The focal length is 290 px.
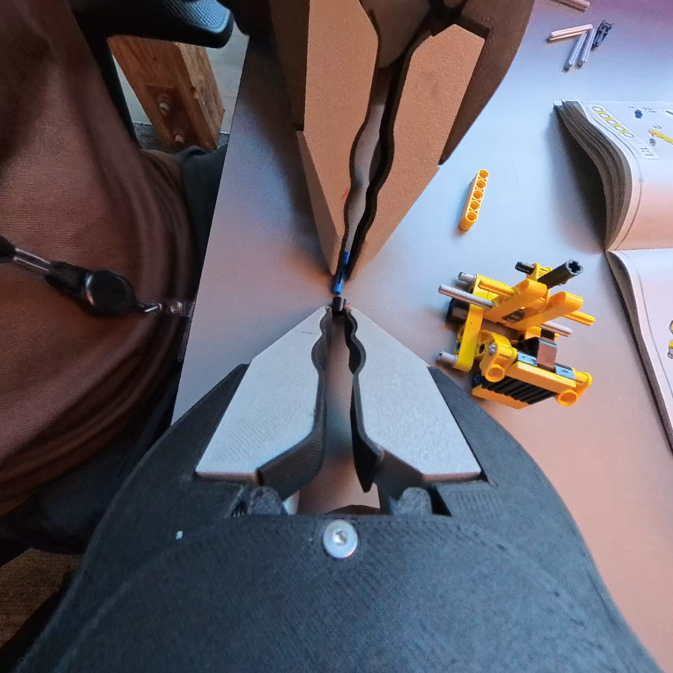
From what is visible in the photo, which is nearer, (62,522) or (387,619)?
(387,619)

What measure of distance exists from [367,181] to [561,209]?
0.412 ft

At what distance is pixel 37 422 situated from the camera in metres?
0.16

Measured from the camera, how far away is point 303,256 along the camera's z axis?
16.2cm

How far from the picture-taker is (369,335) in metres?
0.11

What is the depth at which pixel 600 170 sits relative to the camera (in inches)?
7.05

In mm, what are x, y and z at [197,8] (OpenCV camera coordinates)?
(-124, -293, 263)

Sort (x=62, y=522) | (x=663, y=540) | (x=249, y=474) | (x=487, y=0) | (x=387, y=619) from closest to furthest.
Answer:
(x=387, y=619)
(x=249, y=474)
(x=487, y=0)
(x=663, y=540)
(x=62, y=522)

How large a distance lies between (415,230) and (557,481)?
5.96 inches

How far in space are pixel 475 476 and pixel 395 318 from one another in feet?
0.34

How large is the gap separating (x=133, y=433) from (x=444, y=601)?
0.27 meters

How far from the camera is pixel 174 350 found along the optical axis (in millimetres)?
240

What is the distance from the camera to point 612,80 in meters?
0.22

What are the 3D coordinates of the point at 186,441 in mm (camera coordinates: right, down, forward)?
(-36, 25, 71)

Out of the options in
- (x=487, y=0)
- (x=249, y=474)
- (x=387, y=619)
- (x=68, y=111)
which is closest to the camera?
(x=387, y=619)

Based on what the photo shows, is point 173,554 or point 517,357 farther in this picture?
point 517,357

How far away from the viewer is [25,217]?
6.06 inches

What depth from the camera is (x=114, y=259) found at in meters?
0.19

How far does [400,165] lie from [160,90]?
1.09 metres

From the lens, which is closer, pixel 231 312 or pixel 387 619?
pixel 387 619

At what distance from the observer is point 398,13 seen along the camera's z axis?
0.11 meters

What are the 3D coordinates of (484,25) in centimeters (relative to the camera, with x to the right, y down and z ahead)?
(5.3, -11.1, 10.4)

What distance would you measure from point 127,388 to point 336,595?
9.34 inches
